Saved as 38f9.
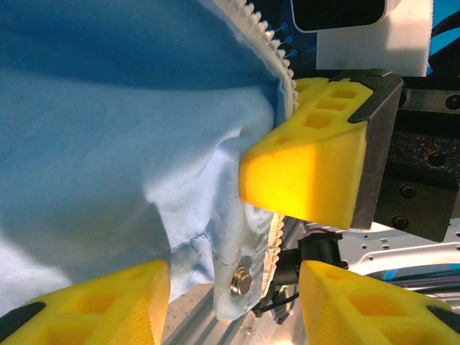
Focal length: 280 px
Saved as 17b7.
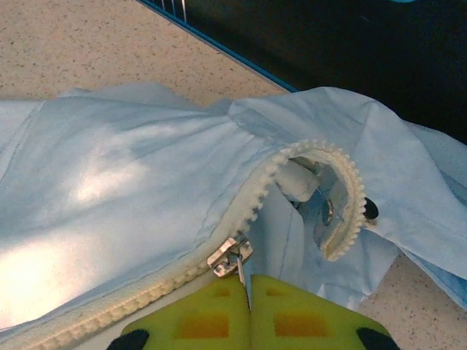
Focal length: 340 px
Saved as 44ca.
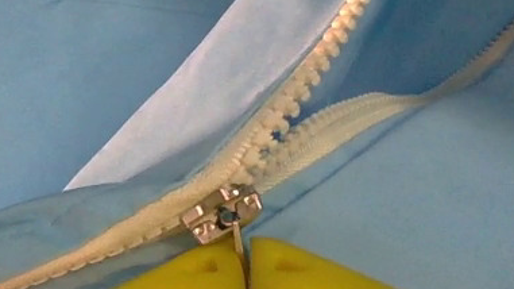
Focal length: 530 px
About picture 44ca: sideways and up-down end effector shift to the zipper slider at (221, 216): Left by 0.6 centimetres, up by 0.3 centimetres
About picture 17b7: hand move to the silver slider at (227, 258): Left by 0.7 centimetres, up by 0.9 centimetres, forward by 0.4 centimetres
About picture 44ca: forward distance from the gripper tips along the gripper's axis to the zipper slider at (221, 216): 0.9 centimetres
